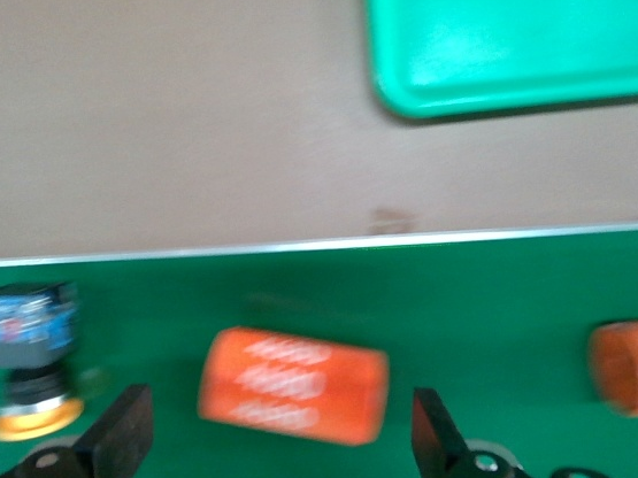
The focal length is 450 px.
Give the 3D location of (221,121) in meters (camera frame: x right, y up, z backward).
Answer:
(-0.067, 0.081, -0.303)

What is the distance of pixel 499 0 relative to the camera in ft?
0.942

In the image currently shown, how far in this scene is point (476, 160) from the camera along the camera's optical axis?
0.299m

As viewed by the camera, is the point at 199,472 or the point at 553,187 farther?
the point at 553,187

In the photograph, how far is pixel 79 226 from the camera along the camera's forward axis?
31.5cm

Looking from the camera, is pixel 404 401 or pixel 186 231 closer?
pixel 404 401

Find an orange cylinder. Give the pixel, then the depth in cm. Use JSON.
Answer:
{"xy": [293, 386], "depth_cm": 20.2}

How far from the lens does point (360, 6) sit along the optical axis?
0.956ft

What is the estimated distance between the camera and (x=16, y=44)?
30.3 cm

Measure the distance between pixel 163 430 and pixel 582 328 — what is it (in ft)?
0.782

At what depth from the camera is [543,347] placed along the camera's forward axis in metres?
0.239

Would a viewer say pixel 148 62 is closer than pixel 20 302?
No

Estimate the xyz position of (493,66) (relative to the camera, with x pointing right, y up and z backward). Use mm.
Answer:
(115, 114, -291)

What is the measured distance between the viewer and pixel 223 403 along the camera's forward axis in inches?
8.07

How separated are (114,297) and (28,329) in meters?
0.043

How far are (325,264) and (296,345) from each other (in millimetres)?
47

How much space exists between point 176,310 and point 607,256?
9.18 inches

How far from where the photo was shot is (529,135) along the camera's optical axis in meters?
0.296
